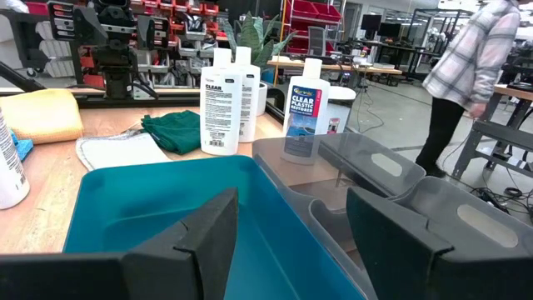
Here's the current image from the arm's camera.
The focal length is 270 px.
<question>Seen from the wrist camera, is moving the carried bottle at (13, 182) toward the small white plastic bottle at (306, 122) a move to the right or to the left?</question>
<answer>right</answer>
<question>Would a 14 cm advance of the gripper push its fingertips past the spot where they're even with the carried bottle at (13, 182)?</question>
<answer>no</answer>
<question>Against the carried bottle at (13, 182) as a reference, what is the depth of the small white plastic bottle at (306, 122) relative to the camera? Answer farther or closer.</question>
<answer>farther</answer>
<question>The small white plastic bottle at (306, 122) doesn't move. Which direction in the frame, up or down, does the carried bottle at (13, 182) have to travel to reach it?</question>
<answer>up</answer>
